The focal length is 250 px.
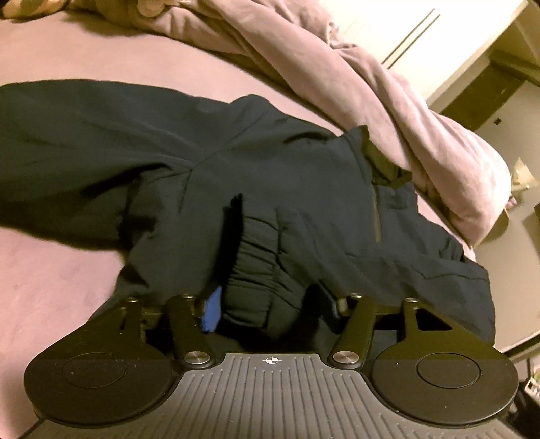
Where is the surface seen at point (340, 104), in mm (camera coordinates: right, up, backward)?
(133, 225, -432)

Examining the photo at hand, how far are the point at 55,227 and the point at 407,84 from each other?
100.2 cm

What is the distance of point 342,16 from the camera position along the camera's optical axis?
130.9 centimetres

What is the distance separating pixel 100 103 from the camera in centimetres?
16.4

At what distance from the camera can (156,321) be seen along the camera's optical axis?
0.083 meters

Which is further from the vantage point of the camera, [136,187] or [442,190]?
[442,190]

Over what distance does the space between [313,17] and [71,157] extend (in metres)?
0.563

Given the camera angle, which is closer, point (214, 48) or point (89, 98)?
point (89, 98)

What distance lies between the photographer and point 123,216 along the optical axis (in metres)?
0.134

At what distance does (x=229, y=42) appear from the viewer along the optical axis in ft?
1.279

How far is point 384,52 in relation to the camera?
1.426 meters

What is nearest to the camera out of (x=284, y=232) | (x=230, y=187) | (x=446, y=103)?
(x=284, y=232)

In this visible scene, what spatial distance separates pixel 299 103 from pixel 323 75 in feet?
0.238

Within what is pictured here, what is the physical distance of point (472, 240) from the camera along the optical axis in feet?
1.803

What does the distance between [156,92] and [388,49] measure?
6.382 ft

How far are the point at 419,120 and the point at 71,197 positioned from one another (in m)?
0.599

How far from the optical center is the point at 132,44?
30.2 cm

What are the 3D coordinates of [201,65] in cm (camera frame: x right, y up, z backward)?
(-11.5, 26.6, -35.4)

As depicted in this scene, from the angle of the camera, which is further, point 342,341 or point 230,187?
point 230,187

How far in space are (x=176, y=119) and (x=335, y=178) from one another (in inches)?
7.48

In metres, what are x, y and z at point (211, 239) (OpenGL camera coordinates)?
(-0.033, -0.009, -0.142)

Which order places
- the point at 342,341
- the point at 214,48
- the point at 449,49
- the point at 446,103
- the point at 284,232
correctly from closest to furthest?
the point at 342,341 → the point at 284,232 → the point at 214,48 → the point at 449,49 → the point at 446,103

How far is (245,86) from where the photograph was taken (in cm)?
37.7
